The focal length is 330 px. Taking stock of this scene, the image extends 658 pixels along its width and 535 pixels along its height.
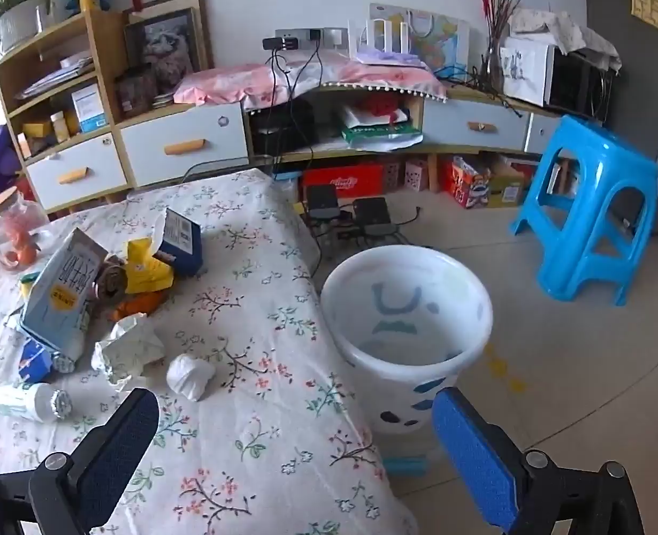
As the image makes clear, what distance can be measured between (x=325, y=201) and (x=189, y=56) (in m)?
0.67

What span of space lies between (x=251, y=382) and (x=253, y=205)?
0.766 feet

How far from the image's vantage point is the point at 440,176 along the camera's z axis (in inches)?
41.59

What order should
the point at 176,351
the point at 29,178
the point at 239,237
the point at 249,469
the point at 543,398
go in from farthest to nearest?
1. the point at 29,178
2. the point at 543,398
3. the point at 239,237
4. the point at 176,351
5. the point at 249,469

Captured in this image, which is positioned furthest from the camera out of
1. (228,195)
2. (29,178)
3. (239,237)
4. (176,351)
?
(29,178)

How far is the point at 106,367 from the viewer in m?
0.21

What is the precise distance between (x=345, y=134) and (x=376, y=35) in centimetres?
36.0

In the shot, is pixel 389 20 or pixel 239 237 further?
pixel 389 20

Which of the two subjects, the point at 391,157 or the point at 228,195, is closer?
the point at 228,195

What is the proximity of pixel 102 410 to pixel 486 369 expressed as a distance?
614 mm

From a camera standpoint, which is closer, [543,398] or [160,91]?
[543,398]

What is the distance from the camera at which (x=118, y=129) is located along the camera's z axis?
76.3 centimetres

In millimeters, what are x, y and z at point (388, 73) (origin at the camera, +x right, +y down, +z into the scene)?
(196, -599, 881)

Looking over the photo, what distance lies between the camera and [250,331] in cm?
26.4

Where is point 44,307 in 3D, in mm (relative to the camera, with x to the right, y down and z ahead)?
(-239, 28, 200)

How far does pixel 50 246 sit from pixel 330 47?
3.117 feet

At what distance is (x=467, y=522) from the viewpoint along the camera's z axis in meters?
0.37

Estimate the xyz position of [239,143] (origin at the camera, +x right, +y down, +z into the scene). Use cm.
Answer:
(-25.6, -37.4, 90.4)

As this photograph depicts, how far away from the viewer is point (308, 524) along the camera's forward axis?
6.14 inches

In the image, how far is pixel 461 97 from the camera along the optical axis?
929 millimetres

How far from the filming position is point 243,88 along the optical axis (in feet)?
2.59

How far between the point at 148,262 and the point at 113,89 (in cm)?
78.1

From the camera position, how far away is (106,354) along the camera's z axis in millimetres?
204
